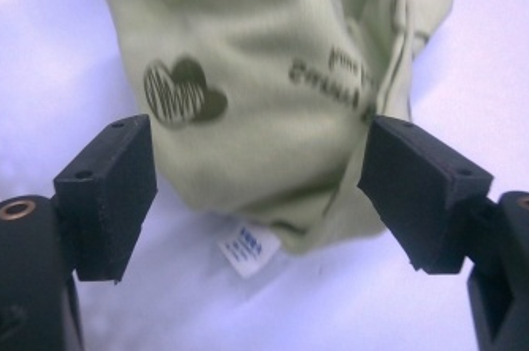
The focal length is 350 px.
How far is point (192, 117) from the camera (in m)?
0.122
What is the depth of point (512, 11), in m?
0.234
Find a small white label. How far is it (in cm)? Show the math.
Pixel: (249, 249)
Edge pixels: (236, 227), (265, 265)
Apparent size = sqrt((265 - 236)^2 + (265 - 227)^2) = 48 px
True size ≈ 2.2 cm
Depth = focal length * true size / apparent size = 350 * 2.2 / 48 = 16.0 cm
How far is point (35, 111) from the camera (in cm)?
17.1
